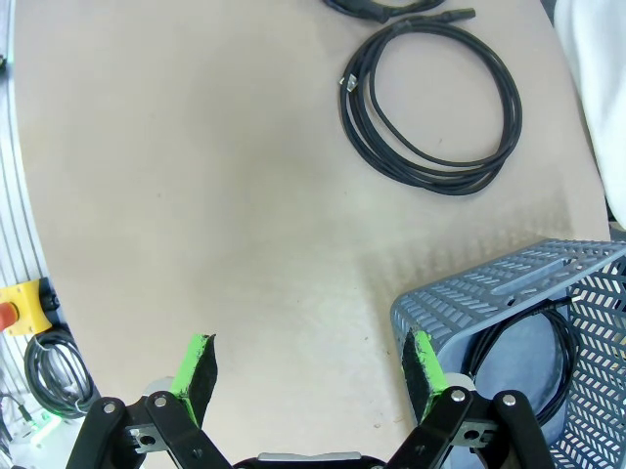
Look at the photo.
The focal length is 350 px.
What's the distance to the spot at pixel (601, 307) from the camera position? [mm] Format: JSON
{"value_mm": 261}
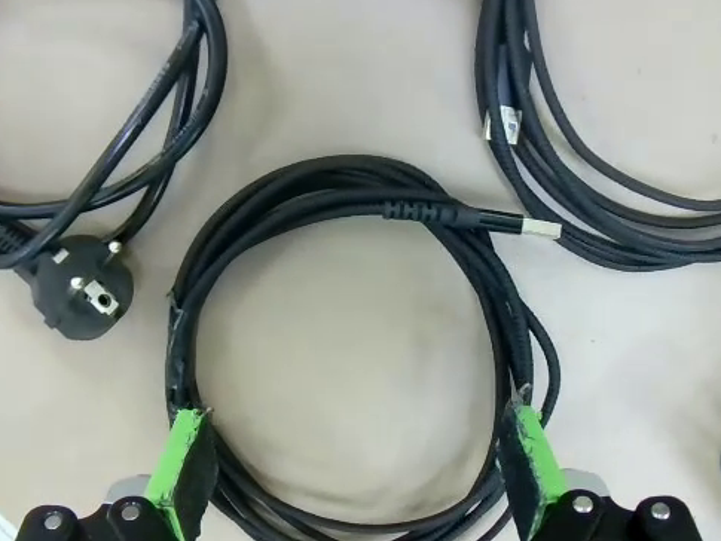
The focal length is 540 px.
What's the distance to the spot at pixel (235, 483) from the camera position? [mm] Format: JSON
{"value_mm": 216}
